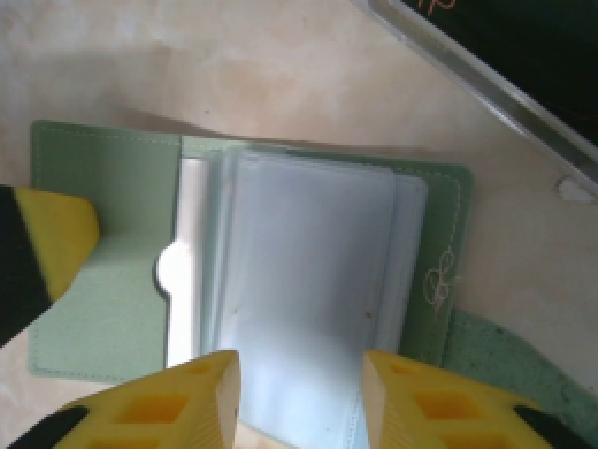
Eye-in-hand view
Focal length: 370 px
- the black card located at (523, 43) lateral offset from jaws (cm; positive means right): 5
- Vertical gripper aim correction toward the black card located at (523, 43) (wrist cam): up
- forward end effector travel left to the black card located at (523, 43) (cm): 2
